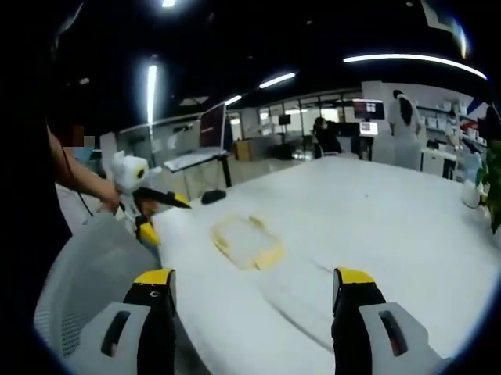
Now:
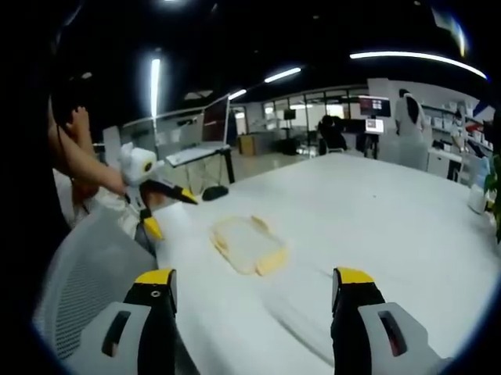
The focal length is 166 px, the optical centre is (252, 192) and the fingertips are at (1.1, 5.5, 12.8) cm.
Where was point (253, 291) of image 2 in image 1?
[252, 284]
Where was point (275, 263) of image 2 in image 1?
[272, 258]
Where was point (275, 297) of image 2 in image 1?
[273, 289]
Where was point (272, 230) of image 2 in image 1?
[269, 228]
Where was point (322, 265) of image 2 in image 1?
[318, 258]
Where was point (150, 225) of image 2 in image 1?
[146, 230]
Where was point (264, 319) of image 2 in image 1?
[264, 310]
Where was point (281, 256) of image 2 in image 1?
[278, 252]
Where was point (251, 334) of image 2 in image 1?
[253, 324]
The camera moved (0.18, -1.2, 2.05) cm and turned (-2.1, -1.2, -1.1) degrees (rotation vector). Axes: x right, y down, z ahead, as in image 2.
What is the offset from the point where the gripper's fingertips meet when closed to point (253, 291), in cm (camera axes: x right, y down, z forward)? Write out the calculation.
In image 1: (252, 284)
Lens distortion: too large to triangulate
Depth by eye ≈ 22.1 cm
Right of the camera ≈ 0.0 cm
Down from the camera ≈ 15.0 cm
From the fingertips = (right, down, depth) − fingertips = (0.0, 15.0, 22.1) − (1.1, 5.5, 12.8) = (-1.1, 9.5, 9.3) cm
If I closed now, would that point be between the fingertips? no
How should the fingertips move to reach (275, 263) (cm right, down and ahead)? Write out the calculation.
In image 1: (272, 258)
Lens distortion: too large to triangulate
Depth by eye ≈ 26.9 cm
Right of the camera ≈ 3.9 cm
Down from the camera ≈ 12.4 cm
From the fingertips = (right, down, depth) − fingertips = (3.9, 12.4, 26.9) − (1.1, 5.5, 12.8) = (2.8, 6.9, 14.1) cm
If I closed now, would that point be between the fingertips? no
